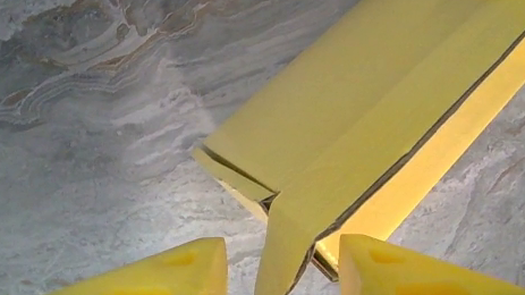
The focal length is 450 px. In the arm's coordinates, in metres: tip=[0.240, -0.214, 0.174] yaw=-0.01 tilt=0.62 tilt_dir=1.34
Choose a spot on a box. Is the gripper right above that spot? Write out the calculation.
Box: pixel (360, 104)
Where the gripper would land: (279, 258)
Offset right in the image ≈ 0.029 m
Offset up in the image ≈ 0.036 m
Image right, in the arm's axes = (cos(yaw), sin(yaw)) = (cos(-0.01), sin(-0.01)) = (1.000, -0.010)
Image up, in the arm's axes = (-sin(yaw), cos(yaw)) = (0.010, 1.000)
Move = offset right × image right + offset up × image up = 0.029 × (1.000, -0.010) + 0.036 × (0.010, 1.000) = (0.029, 0.036) m
Goal = tip + move = (0.240, -0.214) + (0.029, 0.036) = (0.269, -0.178) m
Length of the move = √(0.029² + 0.036²) = 0.046 m
Lined up (within 0.02 m)? 0.046 ≥ 0.02, so no
